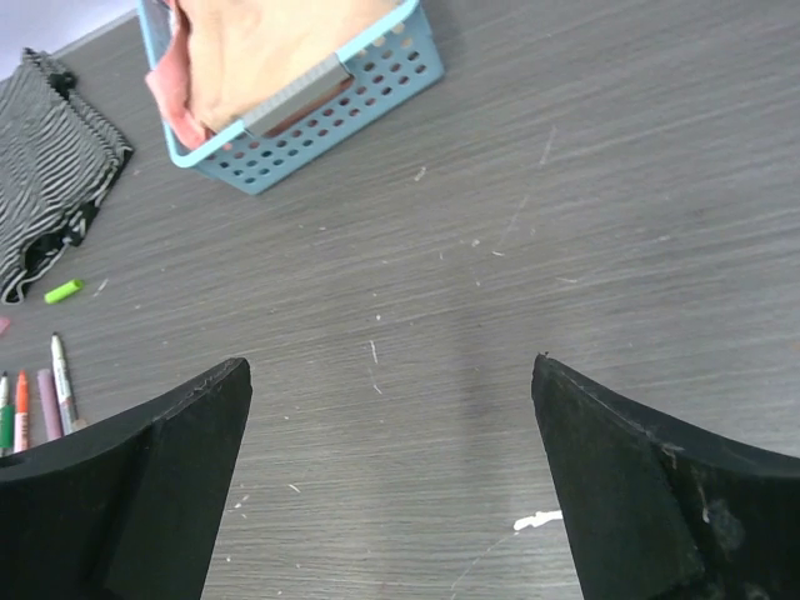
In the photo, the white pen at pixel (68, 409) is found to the left of the gripper.
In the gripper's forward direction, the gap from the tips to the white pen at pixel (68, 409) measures 13.7 centimeters.
